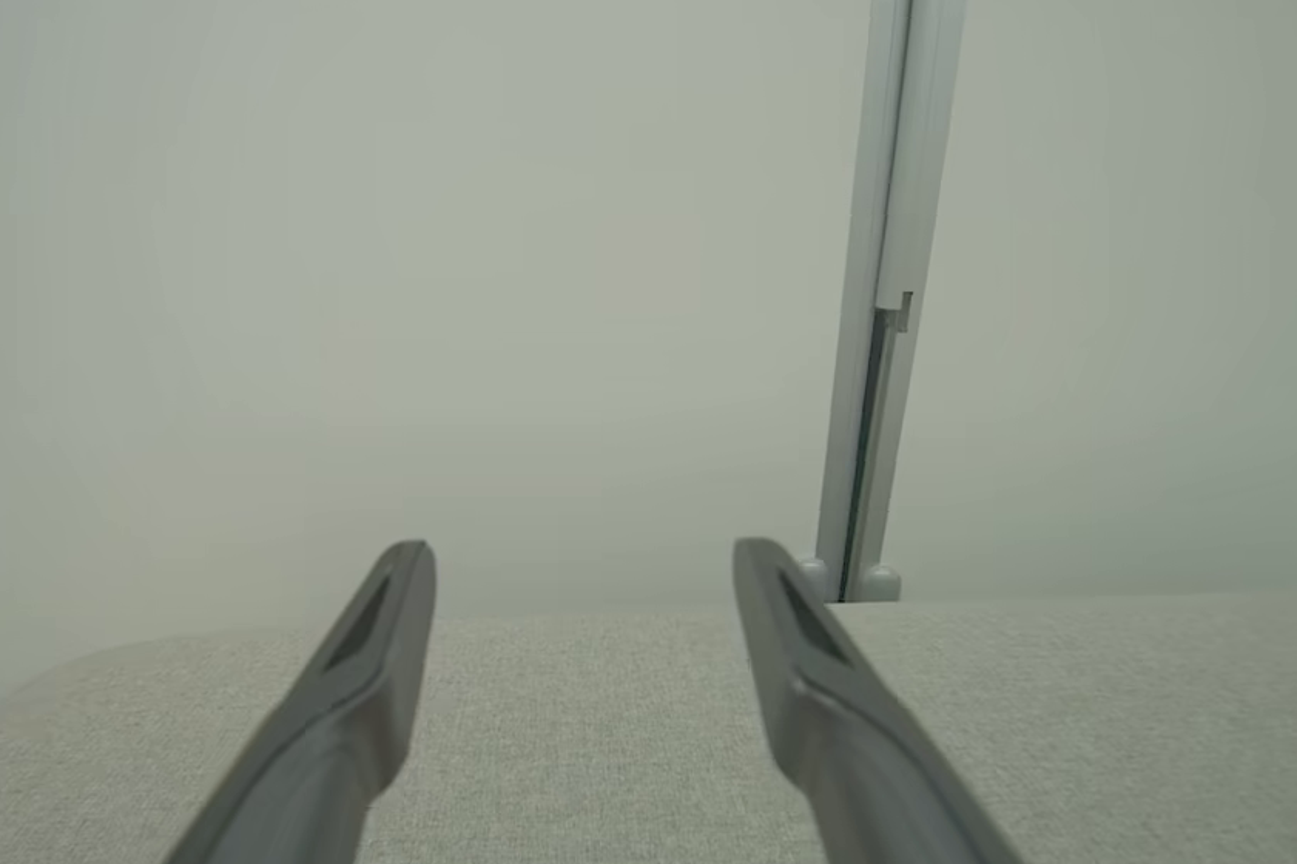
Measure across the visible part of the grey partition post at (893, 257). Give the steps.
Actual size ≈ 6.6 cm
Edge pixels: (849, 252), (927, 261)
Size in pixels = √((927 − 849)² + (261 − 252)²) = 79 px
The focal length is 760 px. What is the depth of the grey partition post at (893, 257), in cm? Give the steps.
Depth = focal length × actual size / size in pixels = 760 × 6.6 / 79 = 63.5 cm
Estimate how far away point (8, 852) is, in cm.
28.7
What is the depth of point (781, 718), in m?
0.085
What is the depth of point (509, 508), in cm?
74.5
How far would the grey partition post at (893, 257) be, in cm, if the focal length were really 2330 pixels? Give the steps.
Depth = focal length × actual size / size in pixels = 2330 × 6.6 / 79 = 194.7 cm
